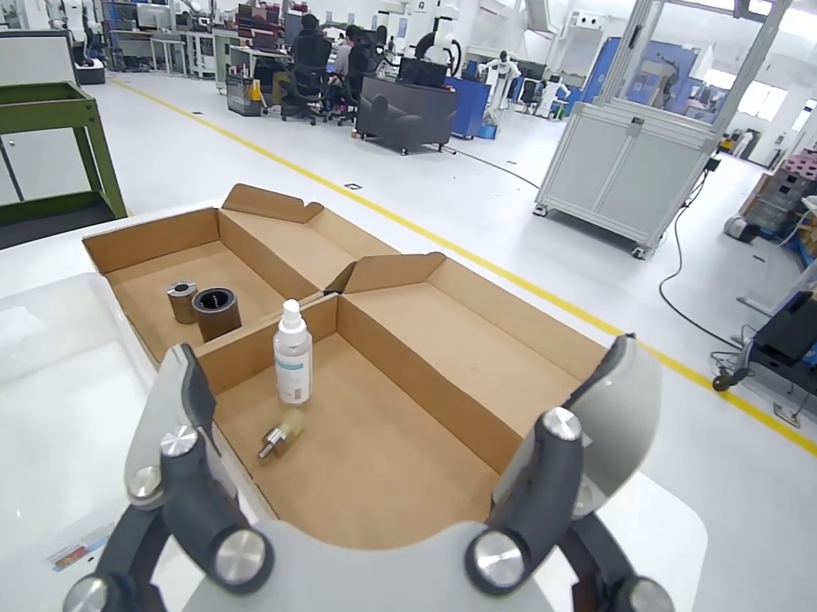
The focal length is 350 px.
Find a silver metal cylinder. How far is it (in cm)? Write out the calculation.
Location: (181, 294)
Edge pixels: (182, 281), (182, 323)
Apparent span = 323 - 281 = 42 px
Actual span ≈ 5.8 cm
Depth = focal length × actual span / apparent span = 350 × 5.8 / 42 = 48.3 cm
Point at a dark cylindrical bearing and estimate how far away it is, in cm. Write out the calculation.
Location: (215, 304)
Edge pixels: (196, 318), (237, 305)
Apparent span = √((237 - 196)² + (318 - 305)²) = 43 px
Actual span ≈ 5.0 cm
Depth = focal length × actual span / apparent span = 350 × 5.0 / 43 = 40.7 cm
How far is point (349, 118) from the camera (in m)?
4.061
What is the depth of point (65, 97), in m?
0.820
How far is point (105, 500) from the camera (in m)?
0.307
